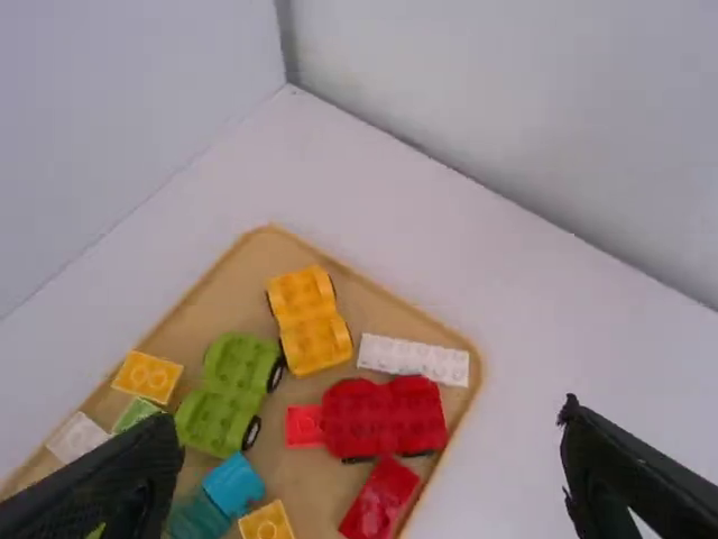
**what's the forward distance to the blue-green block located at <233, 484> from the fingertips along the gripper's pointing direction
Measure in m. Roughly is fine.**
0.14 m

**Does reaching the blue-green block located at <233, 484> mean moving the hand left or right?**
left

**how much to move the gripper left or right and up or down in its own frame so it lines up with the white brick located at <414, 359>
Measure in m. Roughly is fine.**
right: 0.04 m and down: 0.16 m

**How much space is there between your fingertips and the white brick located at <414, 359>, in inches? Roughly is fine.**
11 in

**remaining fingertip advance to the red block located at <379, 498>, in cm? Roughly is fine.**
14 cm

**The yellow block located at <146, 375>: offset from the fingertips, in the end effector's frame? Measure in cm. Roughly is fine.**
left: 18 cm, down: 16 cm and forward: 21 cm

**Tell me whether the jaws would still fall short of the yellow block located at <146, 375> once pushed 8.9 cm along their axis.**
yes

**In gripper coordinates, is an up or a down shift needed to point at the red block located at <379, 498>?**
down

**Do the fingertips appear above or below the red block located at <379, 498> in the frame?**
above

